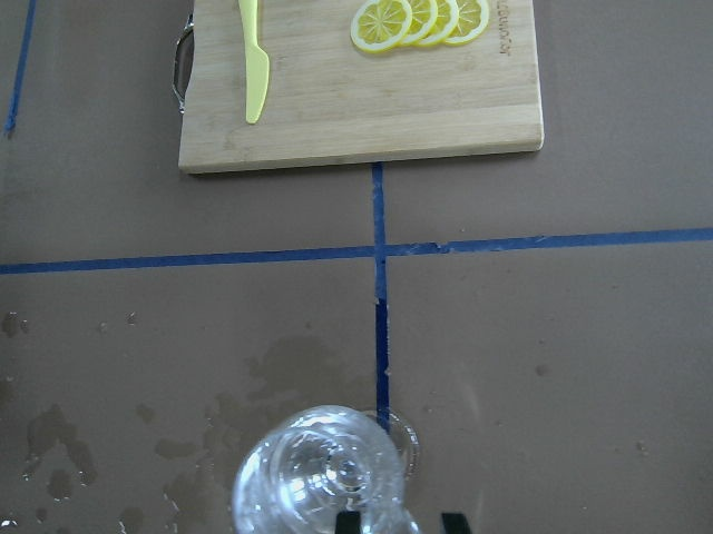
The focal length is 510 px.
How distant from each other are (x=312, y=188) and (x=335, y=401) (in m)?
0.191

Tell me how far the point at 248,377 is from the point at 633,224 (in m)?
0.343

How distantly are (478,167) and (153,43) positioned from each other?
0.369m

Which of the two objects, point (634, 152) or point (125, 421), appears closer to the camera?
point (634, 152)

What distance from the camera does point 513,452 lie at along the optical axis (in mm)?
392

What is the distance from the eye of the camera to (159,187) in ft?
1.653

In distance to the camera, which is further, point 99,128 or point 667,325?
point 99,128

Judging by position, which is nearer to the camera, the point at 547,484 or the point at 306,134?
the point at 547,484

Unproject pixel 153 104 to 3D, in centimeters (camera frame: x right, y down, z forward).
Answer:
(-21.0, -16.6, 52.8)

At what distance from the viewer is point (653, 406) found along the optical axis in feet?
1.253

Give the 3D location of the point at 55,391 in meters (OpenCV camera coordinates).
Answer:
(-0.279, 0.116, 0.474)

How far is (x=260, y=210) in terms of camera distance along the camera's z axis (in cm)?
47.8

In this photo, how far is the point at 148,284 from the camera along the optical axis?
0.482 m

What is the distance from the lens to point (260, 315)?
455 millimetres

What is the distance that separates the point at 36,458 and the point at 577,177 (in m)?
0.536

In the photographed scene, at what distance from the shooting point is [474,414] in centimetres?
40.4

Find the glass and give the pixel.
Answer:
(324, 485)

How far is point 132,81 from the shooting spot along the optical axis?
1.772 ft
